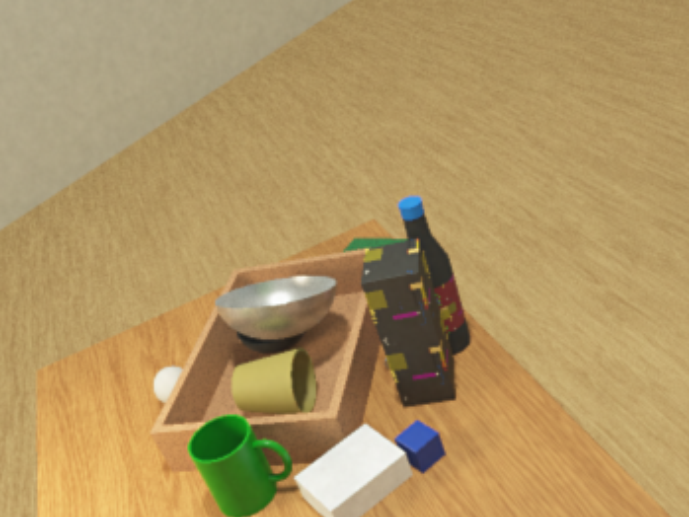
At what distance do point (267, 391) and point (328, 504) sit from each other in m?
0.20

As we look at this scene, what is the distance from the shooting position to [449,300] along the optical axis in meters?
1.07

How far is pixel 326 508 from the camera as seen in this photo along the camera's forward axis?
897 millimetres

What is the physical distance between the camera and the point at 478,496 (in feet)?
2.94

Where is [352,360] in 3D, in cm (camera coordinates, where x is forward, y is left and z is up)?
(105.2, -1.0, -13.3)

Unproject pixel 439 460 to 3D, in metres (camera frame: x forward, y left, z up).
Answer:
(0.958, -0.113, -0.241)

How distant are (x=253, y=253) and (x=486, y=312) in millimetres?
1015

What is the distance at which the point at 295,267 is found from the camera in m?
1.31

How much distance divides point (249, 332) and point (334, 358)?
140 mm

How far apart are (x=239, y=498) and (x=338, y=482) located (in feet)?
0.41

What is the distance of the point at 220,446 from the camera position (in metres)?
1.00

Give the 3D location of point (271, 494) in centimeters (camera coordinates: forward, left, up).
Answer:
(98.0, 9.0, -29.0)

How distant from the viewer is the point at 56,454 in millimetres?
1190

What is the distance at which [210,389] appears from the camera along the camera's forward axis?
1.19 meters

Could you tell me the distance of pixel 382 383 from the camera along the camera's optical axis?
110.9cm

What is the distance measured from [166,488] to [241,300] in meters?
0.31

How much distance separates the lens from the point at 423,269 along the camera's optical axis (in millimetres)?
984

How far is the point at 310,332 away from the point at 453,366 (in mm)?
271
